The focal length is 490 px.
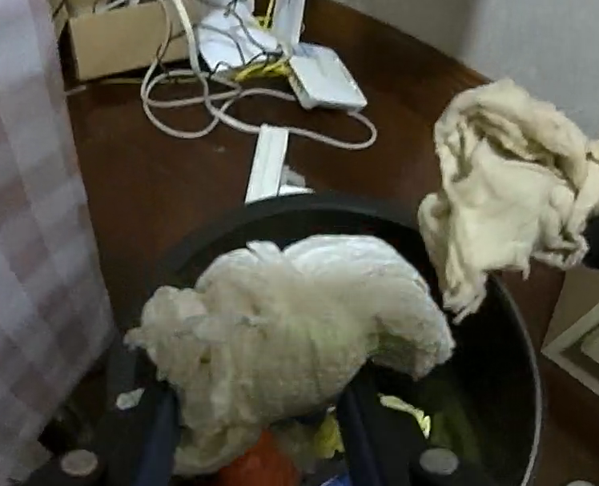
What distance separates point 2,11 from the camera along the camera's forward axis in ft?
0.274

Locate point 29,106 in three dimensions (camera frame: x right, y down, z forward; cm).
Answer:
(-6.7, -3.4, 10.6)

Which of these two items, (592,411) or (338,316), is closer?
(338,316)

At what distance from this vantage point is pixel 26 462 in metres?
0.229

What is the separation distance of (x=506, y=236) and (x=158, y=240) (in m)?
0.470

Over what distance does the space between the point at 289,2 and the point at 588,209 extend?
684mm

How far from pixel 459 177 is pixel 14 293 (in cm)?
14.9

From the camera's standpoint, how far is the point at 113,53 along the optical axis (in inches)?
26.00

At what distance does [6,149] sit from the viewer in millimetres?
108

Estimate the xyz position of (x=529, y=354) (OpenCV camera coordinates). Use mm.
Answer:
(135, 64, 260)

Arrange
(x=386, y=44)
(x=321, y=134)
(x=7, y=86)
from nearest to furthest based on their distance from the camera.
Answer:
(x=7, y=86), (x=321, y=134), (x=386, y=44)

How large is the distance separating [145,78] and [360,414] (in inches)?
28.06

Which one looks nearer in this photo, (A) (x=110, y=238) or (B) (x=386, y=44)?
(A) (x=110, y=238)

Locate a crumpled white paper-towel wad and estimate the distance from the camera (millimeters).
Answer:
(296,326), 101 millimeters

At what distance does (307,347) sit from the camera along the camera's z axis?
10.0 centimetres

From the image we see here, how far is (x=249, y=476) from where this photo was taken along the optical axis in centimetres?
29.0

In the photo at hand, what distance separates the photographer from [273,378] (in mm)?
99

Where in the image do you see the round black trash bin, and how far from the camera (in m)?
(520,342), 0.268 m

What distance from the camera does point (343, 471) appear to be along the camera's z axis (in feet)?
1.129
